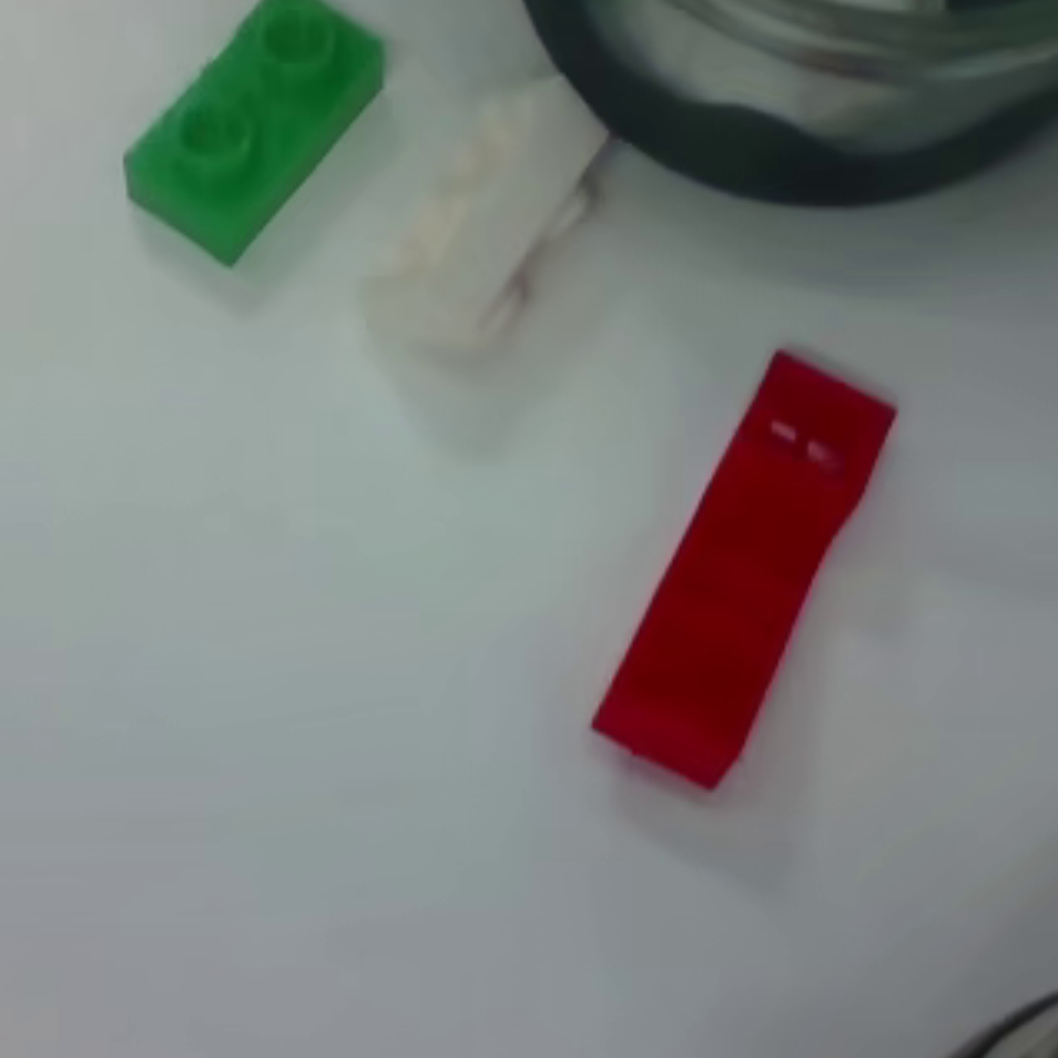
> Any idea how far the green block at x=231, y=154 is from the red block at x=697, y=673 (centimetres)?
Around 8.2 cm, point to point.
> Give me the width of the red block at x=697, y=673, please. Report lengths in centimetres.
That'd be about 1.5 cm.
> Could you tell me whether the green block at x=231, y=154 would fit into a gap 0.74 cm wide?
No
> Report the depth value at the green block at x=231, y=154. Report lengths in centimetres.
23.8 cm, roughly.
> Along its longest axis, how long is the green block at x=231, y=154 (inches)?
Probably 1.3 in.
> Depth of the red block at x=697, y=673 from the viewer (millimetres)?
Estimated at 223 mm.
